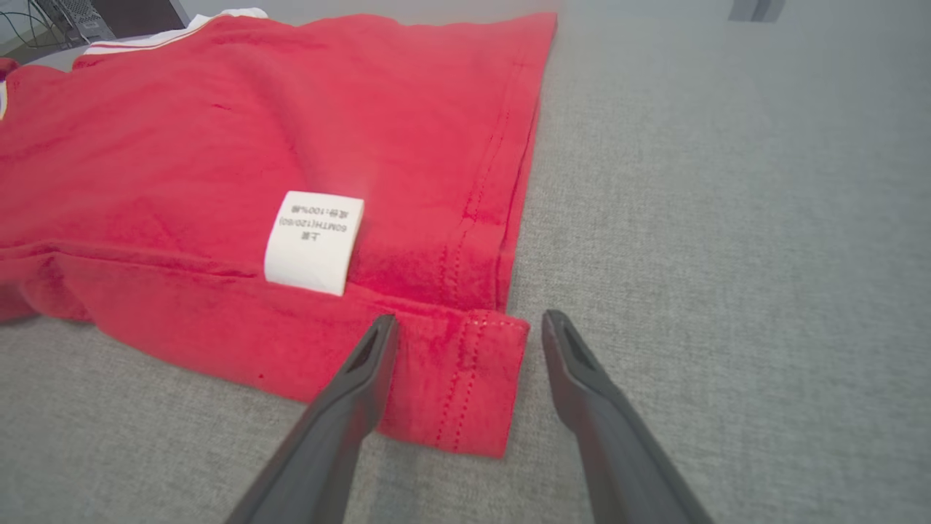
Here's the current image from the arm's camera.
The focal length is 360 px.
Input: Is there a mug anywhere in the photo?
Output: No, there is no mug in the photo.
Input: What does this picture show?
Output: Two dark gripper fingers are positioned around the folded-over edge of a red garment with a white tag, lying on a grey fabric surface.
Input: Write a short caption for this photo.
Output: A gripper reaches for a red garment on a grey surface.
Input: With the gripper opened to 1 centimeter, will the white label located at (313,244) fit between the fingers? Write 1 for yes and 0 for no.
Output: 0
